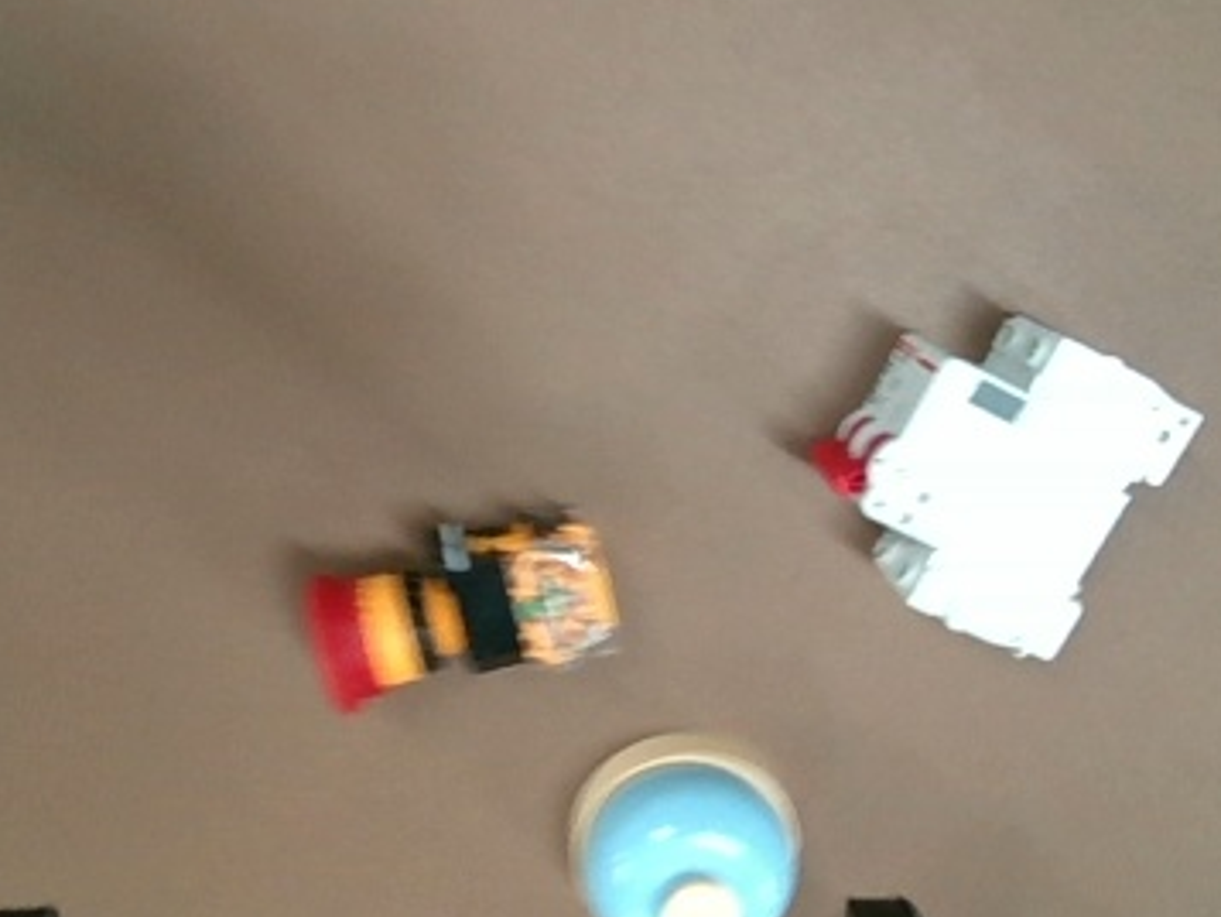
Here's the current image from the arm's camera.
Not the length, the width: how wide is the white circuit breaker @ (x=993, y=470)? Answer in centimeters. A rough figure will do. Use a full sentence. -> The white circuit breaker @ (x=993, y=470) has a width of 7 cm.
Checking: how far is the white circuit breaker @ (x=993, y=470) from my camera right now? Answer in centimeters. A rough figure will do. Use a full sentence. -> From the viewpoint of this photo, the white circuit breaker @ (x=993, y=470) is 33 cm away.
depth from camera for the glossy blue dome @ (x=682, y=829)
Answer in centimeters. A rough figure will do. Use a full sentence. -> The distance between the lens and the glossy blue dome @ (x=682, y=829) is 35 cm.
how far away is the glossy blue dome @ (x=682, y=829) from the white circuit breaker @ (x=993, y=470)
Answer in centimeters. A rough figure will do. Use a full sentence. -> Taking depth into account, the white circuit breaker @ (x=993, y=470) and the glossy blue dome @ (x=682, y=829) are 12 cm apart.
